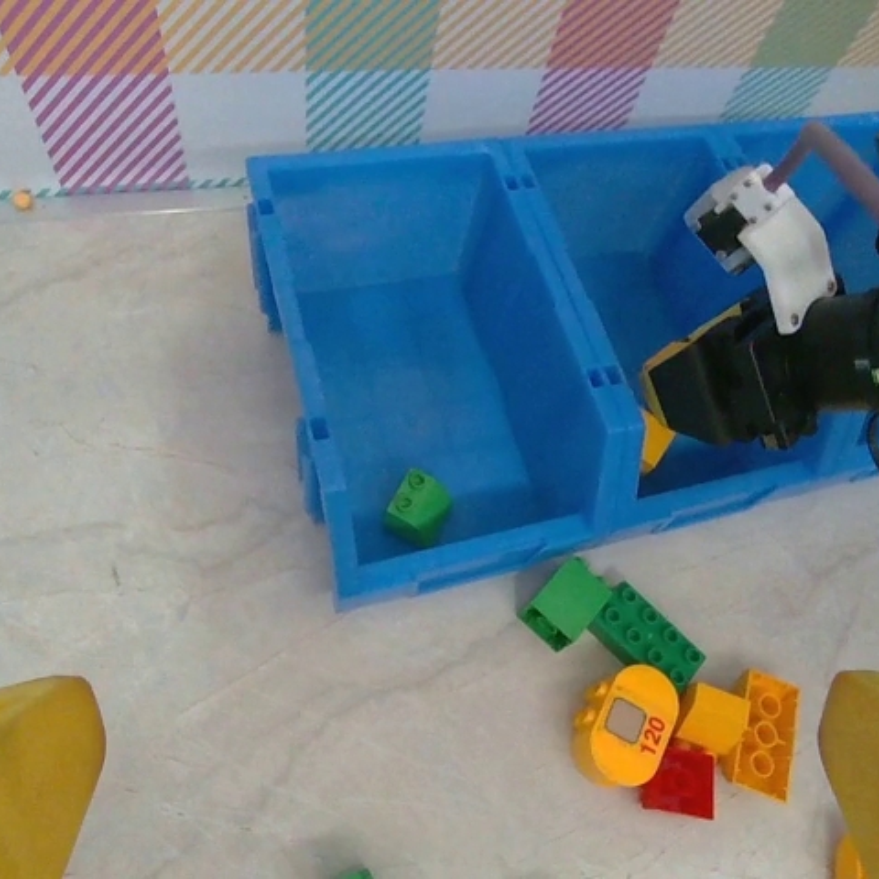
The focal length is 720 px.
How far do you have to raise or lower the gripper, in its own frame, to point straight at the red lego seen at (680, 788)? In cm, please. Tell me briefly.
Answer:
Shift 25.7 centimetres down.
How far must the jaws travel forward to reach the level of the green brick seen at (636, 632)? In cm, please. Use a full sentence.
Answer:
The fingertips would draw level with the green brick seen at (636, 632) after a forward move of 25.1 centimetres.
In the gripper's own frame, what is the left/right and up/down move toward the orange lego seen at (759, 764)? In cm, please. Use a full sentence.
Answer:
The gripper should go 16.8 centimetres to the right and 25.9 centimetres down.
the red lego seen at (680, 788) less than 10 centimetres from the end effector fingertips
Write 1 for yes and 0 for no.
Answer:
0
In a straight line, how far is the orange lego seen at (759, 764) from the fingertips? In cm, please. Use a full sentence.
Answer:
From the fingertips, the distance to the orange lego seen at (759, 764) comes to 37.1 centimetres.
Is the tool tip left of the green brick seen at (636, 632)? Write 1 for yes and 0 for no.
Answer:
1
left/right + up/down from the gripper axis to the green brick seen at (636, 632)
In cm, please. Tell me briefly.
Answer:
You'd move 10.4 centimetres to the right and 20.4 centimetres down.
